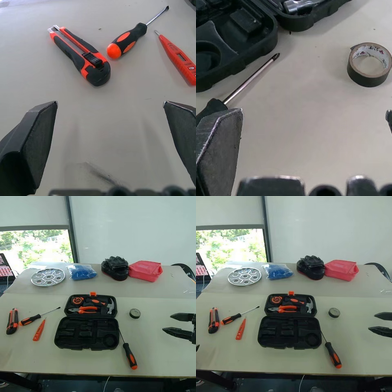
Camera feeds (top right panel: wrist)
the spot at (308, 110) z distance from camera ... 9.7 inches
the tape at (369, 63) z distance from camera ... 10.5 inches
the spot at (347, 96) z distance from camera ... 10.0 inches
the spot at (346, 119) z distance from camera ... 9.4 inches
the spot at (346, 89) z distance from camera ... 10.2 inches
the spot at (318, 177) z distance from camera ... 8.2 inches
